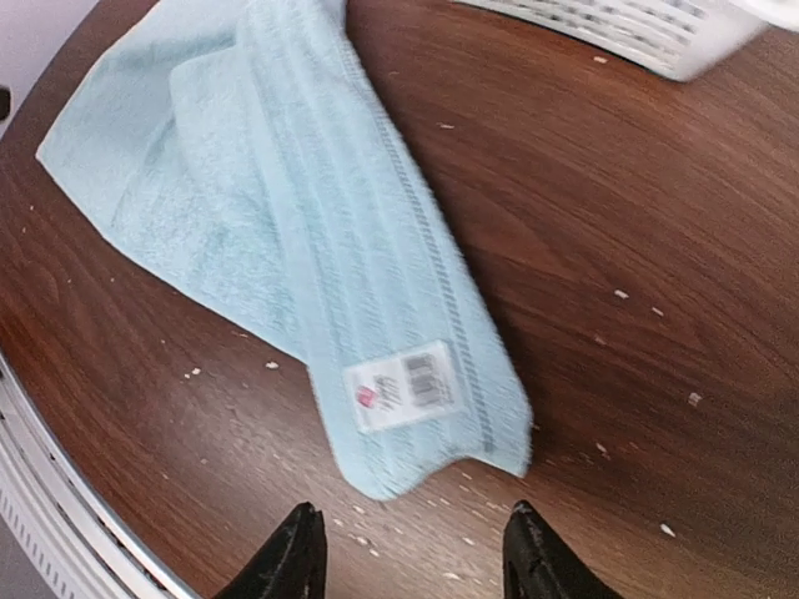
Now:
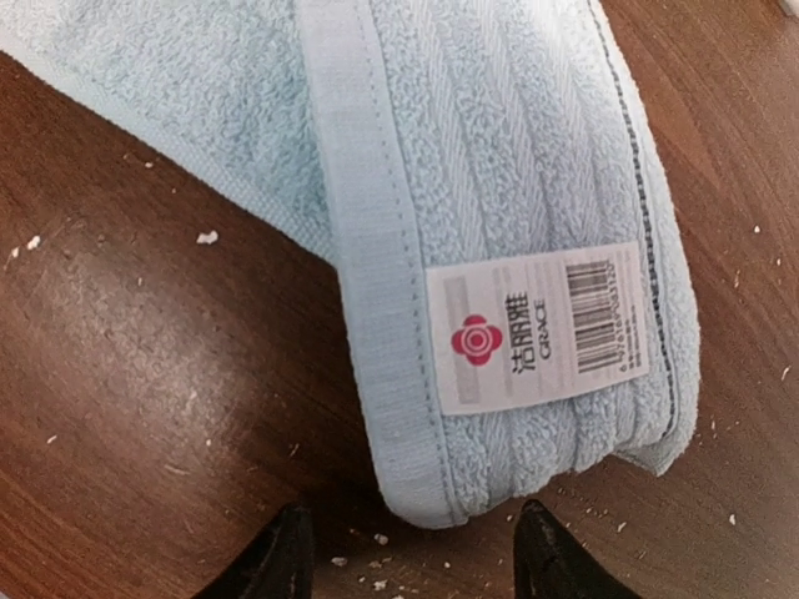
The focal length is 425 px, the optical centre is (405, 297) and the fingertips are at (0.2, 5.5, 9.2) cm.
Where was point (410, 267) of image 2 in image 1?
[336, 367]
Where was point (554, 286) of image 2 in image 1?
[399, 371]
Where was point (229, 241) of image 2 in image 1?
[280, 365]
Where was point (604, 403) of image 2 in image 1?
[438, 426]
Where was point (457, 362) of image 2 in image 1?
[360, 407]
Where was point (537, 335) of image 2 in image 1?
[393, 393]
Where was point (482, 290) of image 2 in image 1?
[366, 375]
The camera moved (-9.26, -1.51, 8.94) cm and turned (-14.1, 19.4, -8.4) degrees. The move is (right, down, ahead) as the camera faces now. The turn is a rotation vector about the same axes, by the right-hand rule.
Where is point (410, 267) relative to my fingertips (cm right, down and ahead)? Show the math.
Same point in image 1: (336, 367)
Lens distortion: small
Without the rotation = (336, 367) rotated by (14.1, -19.4, 8.4) degrees = (171, 239)
Disparity in x = 171 - 410 = -239 px
Pixels from centre = 171 - 405 = -234 px
Depth = (focal length × move right - pixels from centre × move ahead) / disparity = (425 × (-9.26) - (-234) × 8.94) / (-239) = (-3935.5 - (-2091.96)) / (-239) = -1843.54 / (-239) = 7.7 cm
Right of the camera = (x - centre x) × depth / focal length = (410 - 405) × 7.7 / 425 = 0.1 cm
Down from the camera = (y - centre y) × depth / focal length = (267 - 297) × 7.7 / 425 = -0.5 cm
From the fingertips = (right, down, depth) - fingertips = (0.1, -0.5, 7.7) - (0.2, 5.5, 9.2) = (-0.1, -6.0, -1.5) cm
Between the fingers? no
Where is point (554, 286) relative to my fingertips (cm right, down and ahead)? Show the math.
Same point in image 1: (399, 371)
Lens distortion: small
Without the rotation = (399, 371) rotated by (14.1, -19.4, 8.4) degrees = (246, 253)
Disparity in x = 246 - 554 = -308 px
Pixels from centre = 246 - 405 = -159 px
Depth = (focal length × move right - pixels from centre × move ahead) / disparity = (425 × (-9.26) - (-159) × 8.94) / (-308) = (-3935.5 - (-1421.46)) / (-308) = -2514.04 / (-308) = 8.2 cm
Right of the camera = (x - centre x) × depth / focal length = (554 - 405) × 8.2 / 425 = 2.9 cm
Down from the camera = (y - centre y) × depth / focal length = (286 - 297) × 8.2 / 425 = -0.2 cm
From the fingertips = (right, down, depth) - fingertips = (2.9, -0.2, 8.2) - (0.2, 5.5, 9.2) = (2.7, -5.7, -1.0) cm
Between the fingers? no
